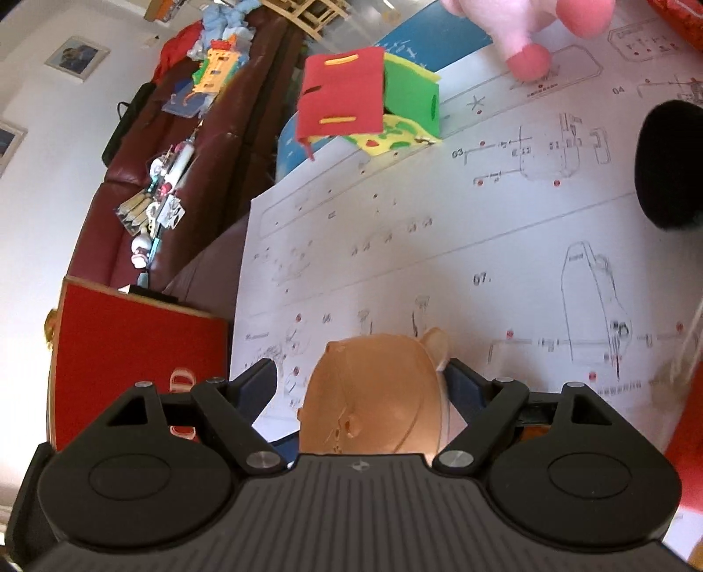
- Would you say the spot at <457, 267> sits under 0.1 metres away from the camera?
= No.
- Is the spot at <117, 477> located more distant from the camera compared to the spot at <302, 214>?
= No.
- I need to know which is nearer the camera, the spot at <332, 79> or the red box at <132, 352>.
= spot at <332, 79>
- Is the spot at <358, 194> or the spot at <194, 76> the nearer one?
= spot at <358, 194>
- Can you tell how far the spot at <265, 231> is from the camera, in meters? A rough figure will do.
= 0.39
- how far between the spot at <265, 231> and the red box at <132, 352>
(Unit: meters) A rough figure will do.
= 0.23
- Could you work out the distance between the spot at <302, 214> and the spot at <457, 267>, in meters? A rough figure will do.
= 0.20
